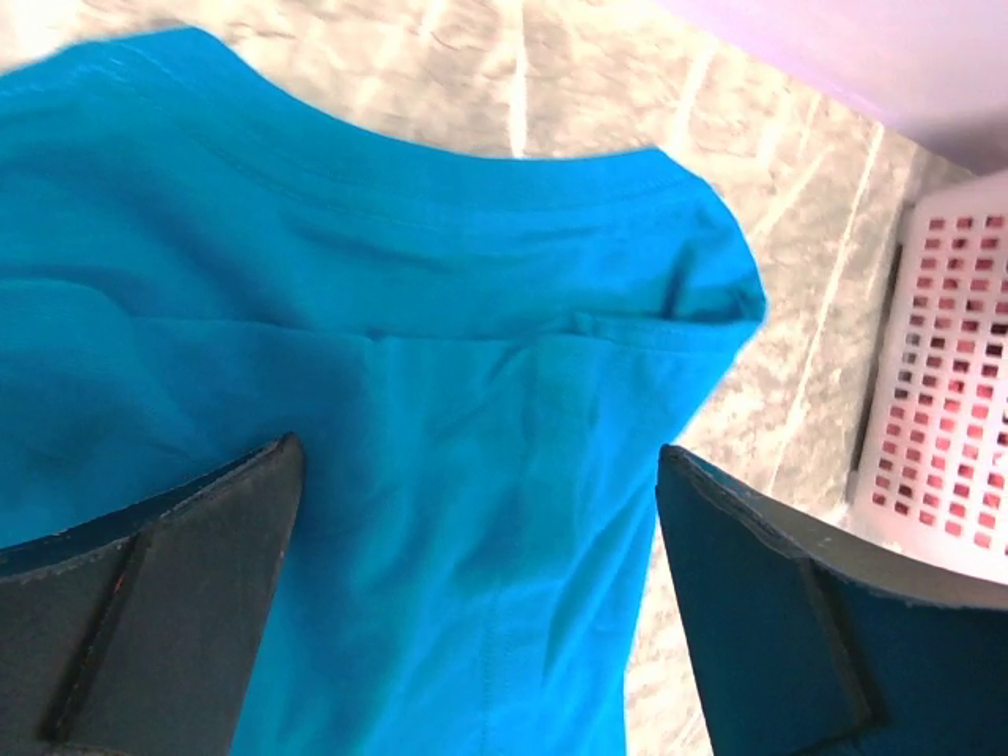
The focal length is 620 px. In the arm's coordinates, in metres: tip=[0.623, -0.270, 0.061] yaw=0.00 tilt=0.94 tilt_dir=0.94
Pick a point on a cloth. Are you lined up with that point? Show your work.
Cloth: pixel (481, 337)
Where the gripper would land if it went straight down: (417, 431)
Error right in the picture ≈ 0.023 m
Error up in the picture ≈ 0.025 m
Picture right, in the arm's axes = (cos(yaw), sin(yaw)) = (cos(0.00), sin(0.00)) = (1.000, 0.000)
Picture up, in the arm's axes = (-sin(yaw), cos(yaw)) = (0.000, 1.000)
Move = error right × picture right + error up × picture up = 0.023 × (1.000, 0.000) + 0.025 × (0.000, 1.000) = (0.023, 0.025) m
Target = tip + move = (0.623, -0.270) + (0.023, 0.025) = (0.646, -0.245) m
Distance to move = √(0.023² + 0.025²) = 0.034 m
Lined up (within 0.02 m)? 0.034 ≥ 0.02, so no
